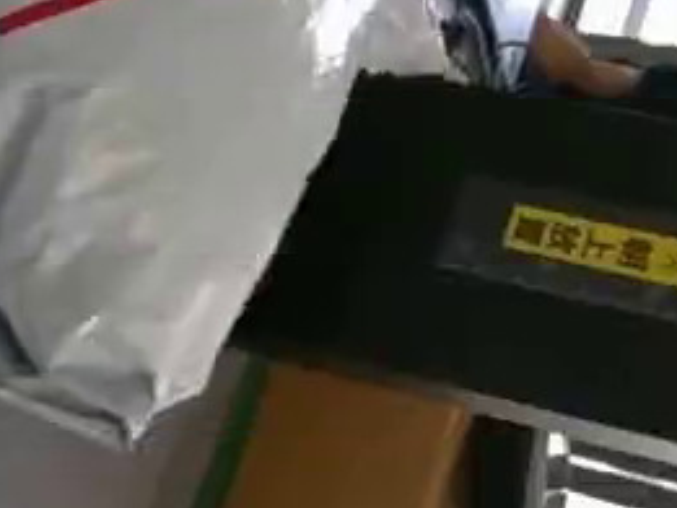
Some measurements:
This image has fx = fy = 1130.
If you stretched a string from the spot at pixel (348, 226) straight to the spot at pixel (385, 71), how long would it be? Answer in cm.
8.8 centimetres

I'm trying to figure out if the spot at pixel (629, 288) or the spot at pixel (385, 71) is closer to the camera. Which?
the spot at pixel (629, 288)

What distance separates the spot at pixel (610, 125) from the camera? Answer in cm.
52.2 centimetres

Could you estimate how far the spot at pixel (348, 226) is from the camera? Answer in cm.
54.2 centimetres

